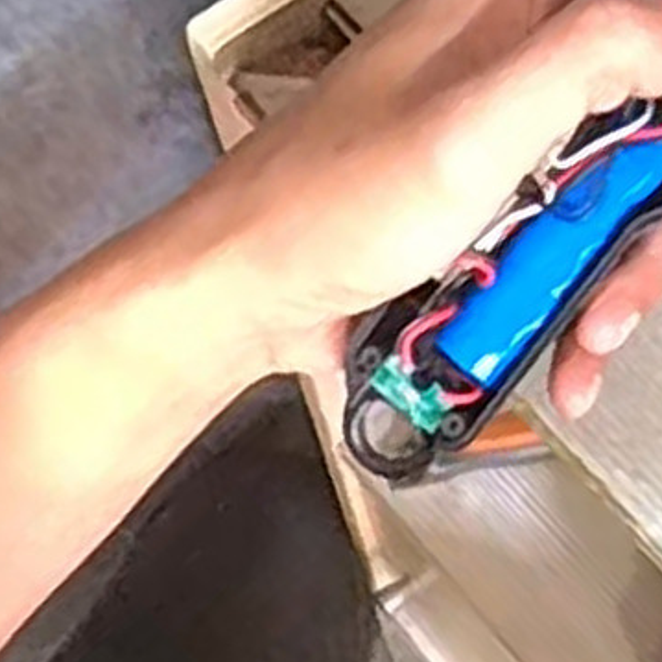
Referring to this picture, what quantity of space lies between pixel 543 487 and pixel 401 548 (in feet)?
0.559

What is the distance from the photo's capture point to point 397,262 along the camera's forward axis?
0.908ft

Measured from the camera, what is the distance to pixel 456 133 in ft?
0.864

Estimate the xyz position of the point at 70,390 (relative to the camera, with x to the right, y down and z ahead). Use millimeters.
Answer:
(-58, 13, 312)

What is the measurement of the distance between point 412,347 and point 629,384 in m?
0.058

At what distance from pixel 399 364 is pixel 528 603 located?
12.19 inches

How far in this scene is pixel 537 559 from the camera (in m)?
0.586

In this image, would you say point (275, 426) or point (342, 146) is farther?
point (275, 426)

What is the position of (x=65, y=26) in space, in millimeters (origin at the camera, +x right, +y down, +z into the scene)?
(-92, -106, 487)

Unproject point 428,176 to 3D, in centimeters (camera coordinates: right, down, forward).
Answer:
(1.9, -3.0, 26.7)

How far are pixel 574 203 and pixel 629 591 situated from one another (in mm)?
317

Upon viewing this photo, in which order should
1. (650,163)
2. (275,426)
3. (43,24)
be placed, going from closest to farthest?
(650,163)
(43,24)
(275,426)

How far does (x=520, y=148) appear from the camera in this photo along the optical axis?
0.263 metres

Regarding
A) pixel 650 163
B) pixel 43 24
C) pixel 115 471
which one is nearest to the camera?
pixel 650 163

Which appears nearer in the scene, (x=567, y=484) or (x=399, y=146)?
(x=399, y=146)

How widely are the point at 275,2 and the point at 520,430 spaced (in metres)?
0.265

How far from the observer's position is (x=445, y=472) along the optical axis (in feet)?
1.954

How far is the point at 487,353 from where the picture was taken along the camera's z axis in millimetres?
302

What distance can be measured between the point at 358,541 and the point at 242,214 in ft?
1.557

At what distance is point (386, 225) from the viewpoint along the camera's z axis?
273 millimetres

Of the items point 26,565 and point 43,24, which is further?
point 43,24

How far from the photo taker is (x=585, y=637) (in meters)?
0.571

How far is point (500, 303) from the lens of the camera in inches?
11.84
